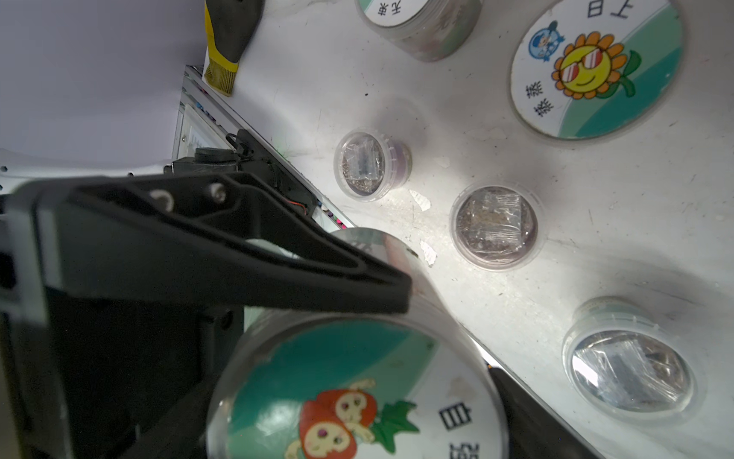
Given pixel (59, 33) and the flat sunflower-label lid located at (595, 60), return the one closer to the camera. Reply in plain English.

Of the two, pixel (59, 33) and the flat sunflower-label lid located at (595, 60), the one nearest the camera is the flat sunflower-label lid located at (595, 60).

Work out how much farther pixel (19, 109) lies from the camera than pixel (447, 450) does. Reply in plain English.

Relative to pixel (447, 450), pixel (19, 109) is further back by 342 mm.

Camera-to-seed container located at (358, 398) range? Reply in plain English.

Relative to the camera, the seed container located at (358, 398) sits at a depth of 77 mm.

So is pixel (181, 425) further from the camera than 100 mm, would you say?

no

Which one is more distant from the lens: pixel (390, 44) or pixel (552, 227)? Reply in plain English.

Of pixel (390, 44) and pixel (552, 227), the one sitting further away is pixel (390, 44).

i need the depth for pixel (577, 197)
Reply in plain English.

Looking through the camera, pixel (577, 197) is about 252 mm away.

